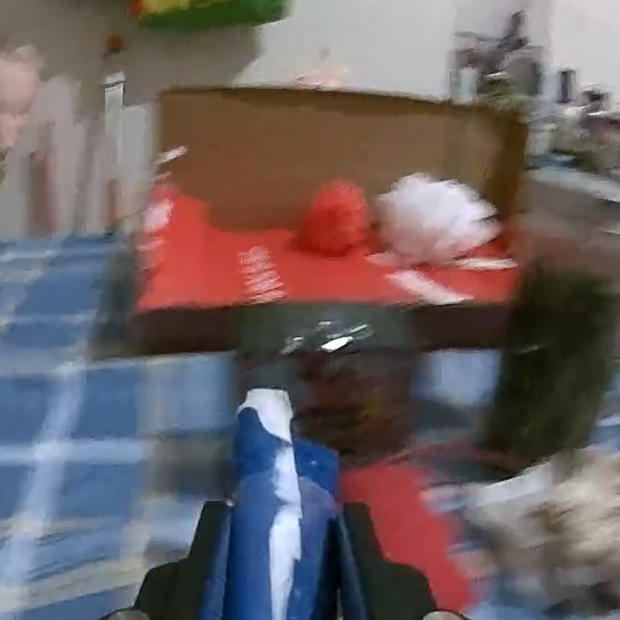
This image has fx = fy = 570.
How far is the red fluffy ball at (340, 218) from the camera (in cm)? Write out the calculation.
Physical span: about 5.6 cm
Edges: (303, 216), (371, 221)
Span in the image = sqrt((371 - 303)^2 + (221 - 216)^2) = 68 px
Depth = focal length * physical span / span in the image = 570 * 5.6 / 68 = 46.9 cm
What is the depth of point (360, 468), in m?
0.195
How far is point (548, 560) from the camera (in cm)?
16.8
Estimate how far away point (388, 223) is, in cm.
47.3
